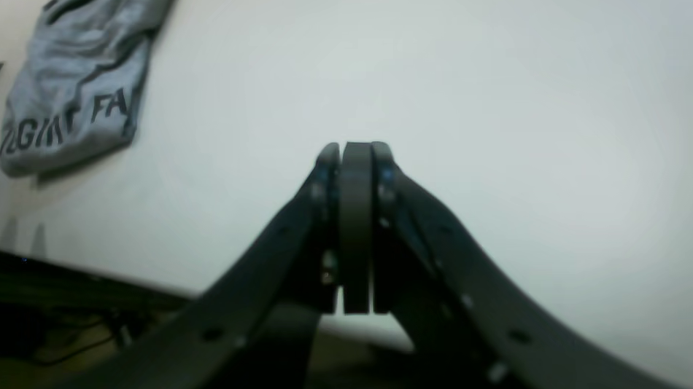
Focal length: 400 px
Less than 20 cm from the camera: is that where the surface at x=400, y=201 is? (Y/N)
Y.
which one is more distant the surface at x=592, y=218 or the surface at x=227, y=114
The surface at x=227, y=114.
Range to the surface at x=578, y=233?
About 17.5 cm.
How far is the surface at x=336, y=6 from me, looking through this camera?
About 29.9 cm.
Camera-wise, the surface at x=633, y=274 or the surface at x=605, y=94, which is closer?
The surface at x=633, y=274.
Distance, the surface at x=336, y=6 to the surface at x=633, y=274?
About 25.8 cm.
